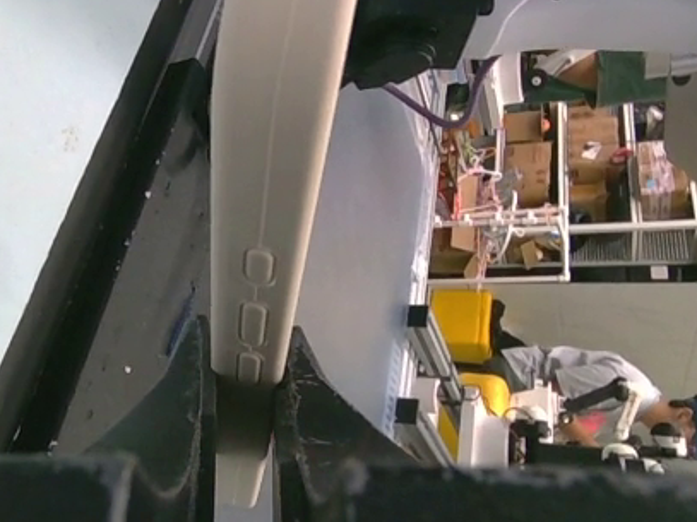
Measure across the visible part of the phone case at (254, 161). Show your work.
Real size: about 1.3 cm
Endpoints: (211, 153), (320, 174)
Size in the image = sqrt((320 - 211)^2 + (174 - 153)^2) = 111 px
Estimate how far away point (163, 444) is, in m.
0.082
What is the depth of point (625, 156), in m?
4.098
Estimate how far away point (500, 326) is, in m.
4.390
